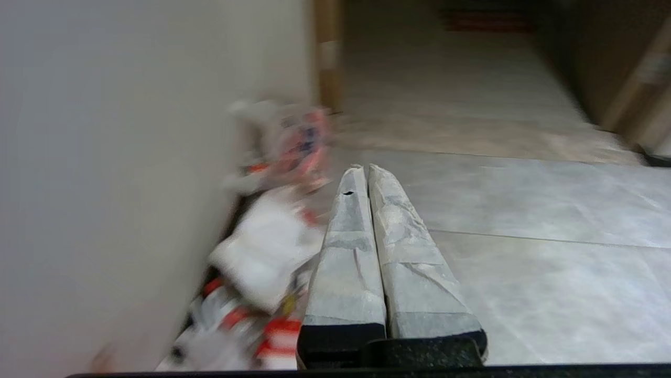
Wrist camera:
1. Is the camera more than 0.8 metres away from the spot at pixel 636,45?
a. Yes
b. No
a
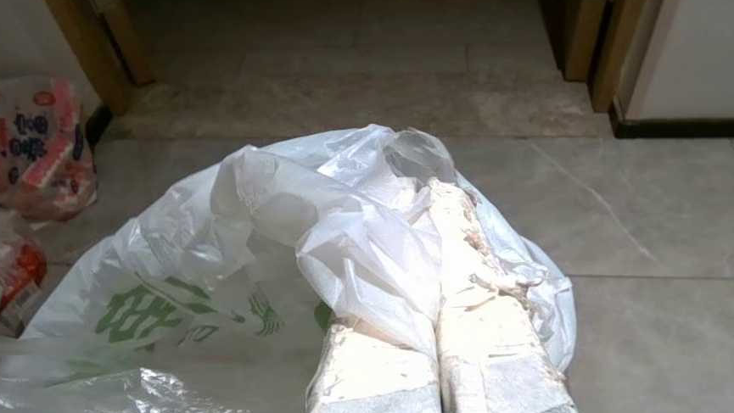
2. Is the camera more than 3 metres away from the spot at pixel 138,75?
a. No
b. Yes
a
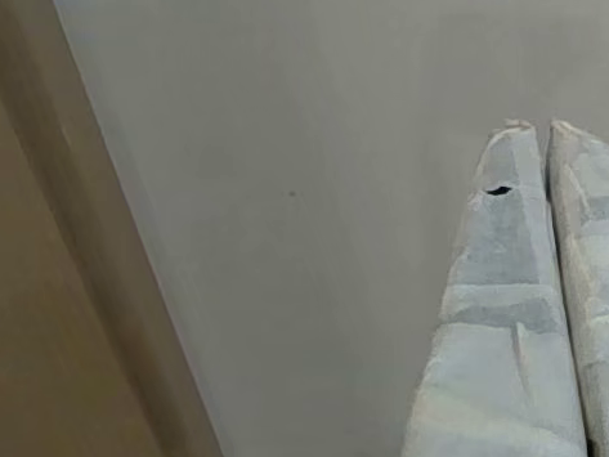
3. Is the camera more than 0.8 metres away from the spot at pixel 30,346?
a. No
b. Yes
a
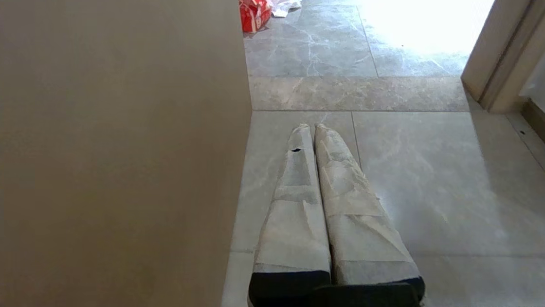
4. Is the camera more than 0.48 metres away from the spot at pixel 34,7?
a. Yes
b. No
b
